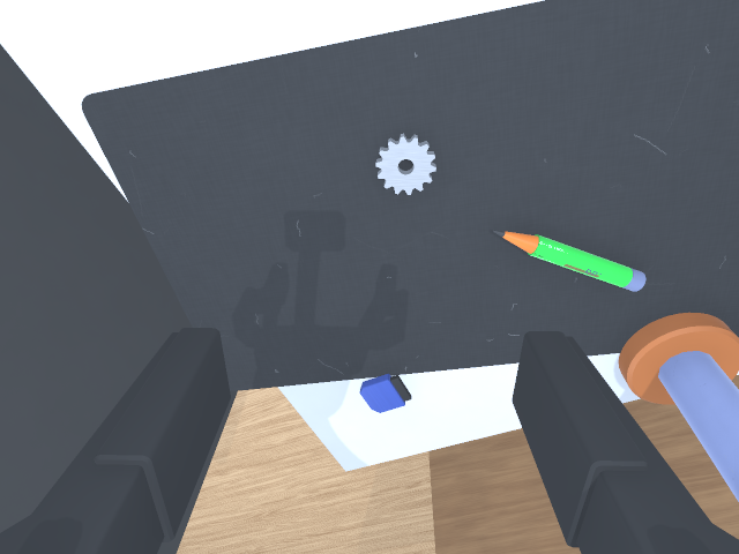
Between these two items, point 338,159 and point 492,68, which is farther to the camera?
point 338,159

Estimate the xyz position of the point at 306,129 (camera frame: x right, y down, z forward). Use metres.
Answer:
(-0.042, -0.098, 0.306)

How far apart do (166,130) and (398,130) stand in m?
0.157

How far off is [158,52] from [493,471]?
0.772 m

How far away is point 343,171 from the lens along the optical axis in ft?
1.052

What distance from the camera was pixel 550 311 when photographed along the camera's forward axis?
1.241 feet

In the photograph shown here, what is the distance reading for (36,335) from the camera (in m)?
0.480

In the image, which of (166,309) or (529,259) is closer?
(529,259)

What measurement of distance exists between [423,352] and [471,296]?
0.073 metres

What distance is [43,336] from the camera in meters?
0.486

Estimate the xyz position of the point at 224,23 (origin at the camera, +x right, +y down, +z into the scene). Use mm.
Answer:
(-87, -151, 274)

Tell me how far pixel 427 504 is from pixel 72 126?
76.46 inches

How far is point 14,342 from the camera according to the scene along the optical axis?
0.457m

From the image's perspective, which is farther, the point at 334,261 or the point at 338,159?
the point at 334,261

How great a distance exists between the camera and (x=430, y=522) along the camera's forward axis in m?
1.962

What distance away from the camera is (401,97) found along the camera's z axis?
292 millimetres

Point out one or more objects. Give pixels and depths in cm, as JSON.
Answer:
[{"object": "plug", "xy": [385, 392], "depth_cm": 42.7}, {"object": "gear", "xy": [410, 154], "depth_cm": 30.4}, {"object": "marker", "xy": [576, 260], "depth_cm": 33.3}]

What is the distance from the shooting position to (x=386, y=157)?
30.6cm
